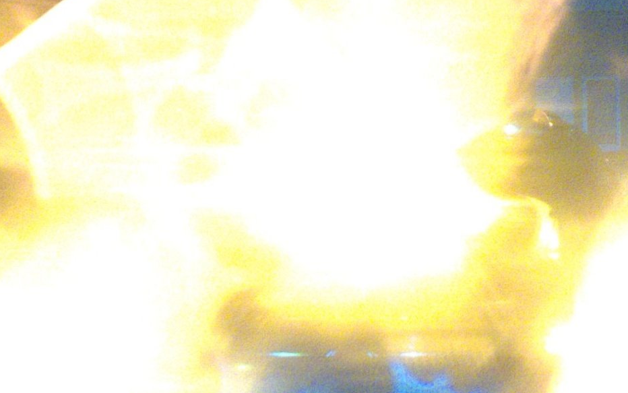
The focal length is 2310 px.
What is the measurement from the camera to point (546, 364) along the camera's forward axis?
4957 mm

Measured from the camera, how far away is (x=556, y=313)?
4.93 meters

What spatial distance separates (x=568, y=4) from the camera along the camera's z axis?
4889 centimetres

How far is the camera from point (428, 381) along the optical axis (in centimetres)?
487

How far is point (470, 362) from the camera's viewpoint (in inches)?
193

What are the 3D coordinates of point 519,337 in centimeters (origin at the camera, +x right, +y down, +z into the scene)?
(44, 30, 490)

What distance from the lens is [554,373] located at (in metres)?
4.92

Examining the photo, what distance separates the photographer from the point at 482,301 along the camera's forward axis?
4.88 meters

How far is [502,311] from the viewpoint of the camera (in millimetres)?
4887

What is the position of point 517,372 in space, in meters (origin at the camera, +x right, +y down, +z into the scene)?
(0.43, 0.37, 4.88)

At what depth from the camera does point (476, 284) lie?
16.1ft

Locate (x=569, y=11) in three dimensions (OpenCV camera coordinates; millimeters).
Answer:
(5419, -3905, 48967)
